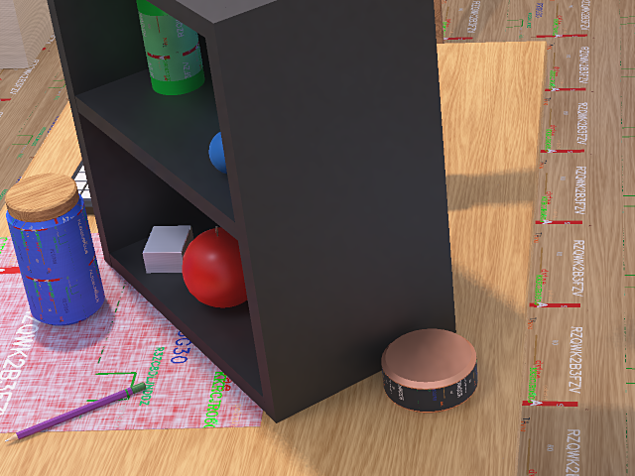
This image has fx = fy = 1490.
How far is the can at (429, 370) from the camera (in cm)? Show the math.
True span ~ 8.3 cm
Opposite edges: (382, 375), (476, 366)
Span in the image = sqrt((476 - 382)**2 + (375 - 366)**2) = 94 px
Distance = focal length * true span / span in the image = 1490 * 8.3 / 94 = 131.6 cm
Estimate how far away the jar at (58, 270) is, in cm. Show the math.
True span ~ 15.1 cm
Opposite edges: (37, 174), (70, 323)
Span in the image = sqrt((70 - 37)**2 + (323 - 174)**2) = 153 px
Distance = focal length * true span / span in the image = 1490 * 15.1 / 153 = 147.1 cm
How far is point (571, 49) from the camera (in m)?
3.440
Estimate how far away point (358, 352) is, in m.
1.340
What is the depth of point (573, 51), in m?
3.430
